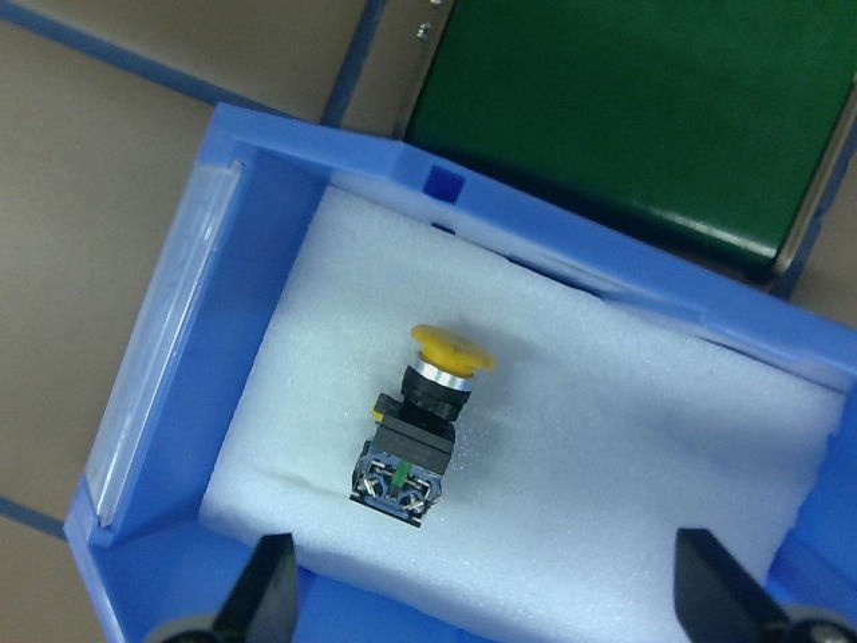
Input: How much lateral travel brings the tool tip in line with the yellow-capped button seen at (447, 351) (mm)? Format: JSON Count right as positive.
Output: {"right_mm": -7}
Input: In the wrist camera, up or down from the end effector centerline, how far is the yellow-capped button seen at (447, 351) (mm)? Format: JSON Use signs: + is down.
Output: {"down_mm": -34}
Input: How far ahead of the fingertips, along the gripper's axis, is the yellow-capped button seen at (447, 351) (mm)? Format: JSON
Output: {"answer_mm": 105}
